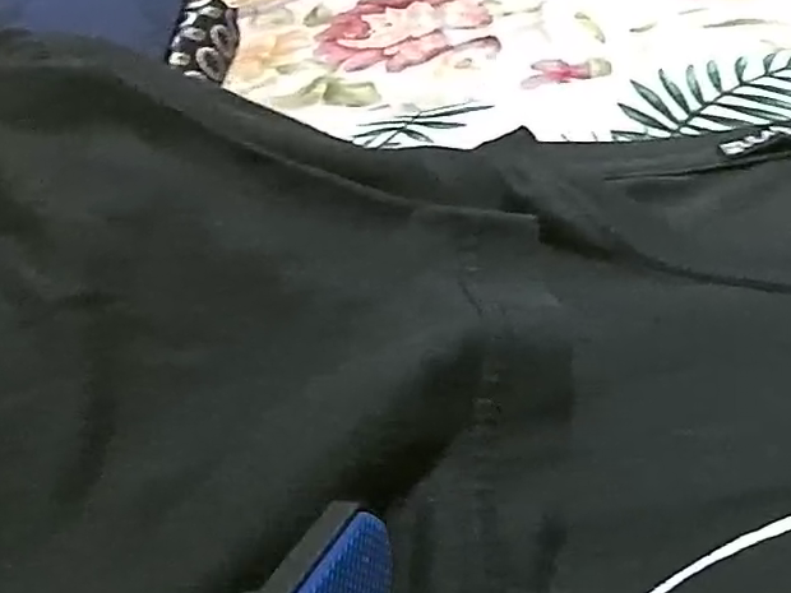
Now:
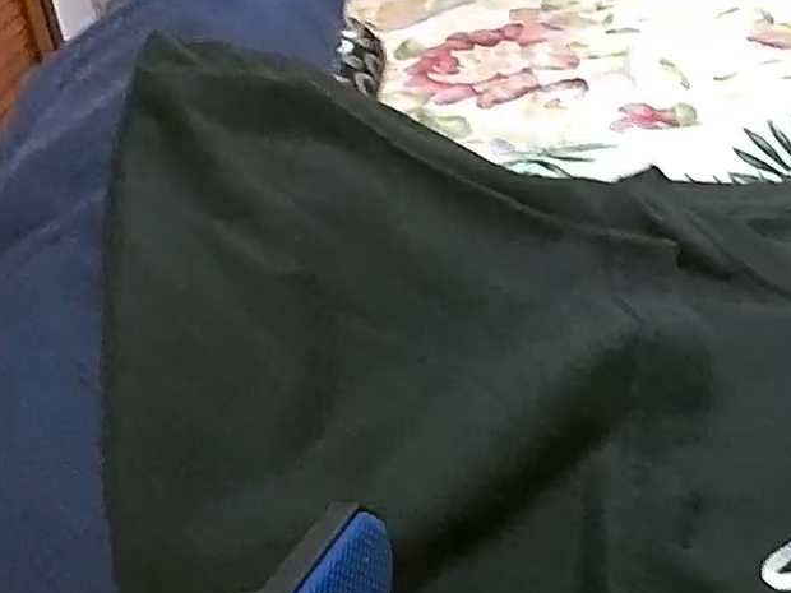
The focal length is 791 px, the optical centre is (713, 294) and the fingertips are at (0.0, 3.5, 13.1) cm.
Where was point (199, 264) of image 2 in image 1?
out of view
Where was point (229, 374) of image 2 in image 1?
[5, 422]
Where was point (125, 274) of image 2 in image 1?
out of view
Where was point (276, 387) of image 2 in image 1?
[56, 432]
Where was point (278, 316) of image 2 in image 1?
[63, 346]
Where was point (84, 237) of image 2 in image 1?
out of view
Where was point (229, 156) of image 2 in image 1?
[17, 162]
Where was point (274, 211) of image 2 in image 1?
[64, 220]
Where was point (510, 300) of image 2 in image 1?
[342, 300]
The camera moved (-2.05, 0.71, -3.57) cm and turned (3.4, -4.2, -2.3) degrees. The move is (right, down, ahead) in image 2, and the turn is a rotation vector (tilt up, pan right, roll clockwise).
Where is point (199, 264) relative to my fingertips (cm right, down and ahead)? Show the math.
Match in image 1: out of view, so can't triangulate
Estimated depth ≈ 14.7 cm
Right of the camera ≈ -11.3 cm
Down from the camera ≈ -0.7 cm
From the fingertips = (right, down, depth) − fingertips = (-11.3, -0.7, 14.7) − (0.0, 3.5, 13.1) = (-11.3, -4.2, 1.6) cm
Between the fingers? no
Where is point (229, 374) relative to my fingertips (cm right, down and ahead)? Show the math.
Match in image 1: (5, 422)
Lens distortion: too large to triangulate
Estimated depth ≈ 14.0 cm
Right of the camera ≈ -10.0 cm
Down from the camera ≈ 1.6 cm
From the fingertips = (right, down, depth) − fingertips = (-10.0, 1.6, 14.0) − (0.0, 3.5, 13.1) = (-10.0, -1.9, 0.9) cm
Between the fingers? no
